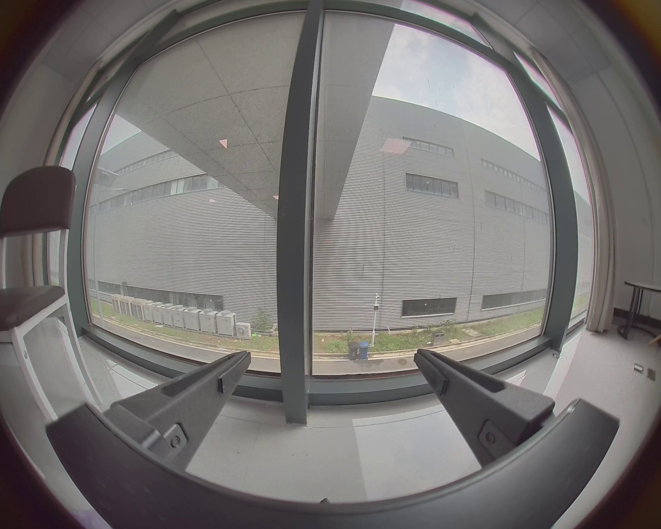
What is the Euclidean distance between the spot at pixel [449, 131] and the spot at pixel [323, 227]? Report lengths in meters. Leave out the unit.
0.621
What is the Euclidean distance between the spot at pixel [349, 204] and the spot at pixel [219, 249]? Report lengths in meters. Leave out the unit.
0.453
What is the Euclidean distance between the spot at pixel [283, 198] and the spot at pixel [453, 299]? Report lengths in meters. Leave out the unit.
0.635
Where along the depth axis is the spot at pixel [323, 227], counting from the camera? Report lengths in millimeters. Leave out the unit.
535
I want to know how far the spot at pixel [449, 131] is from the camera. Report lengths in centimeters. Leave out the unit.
50.2
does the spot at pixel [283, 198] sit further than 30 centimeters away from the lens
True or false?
True
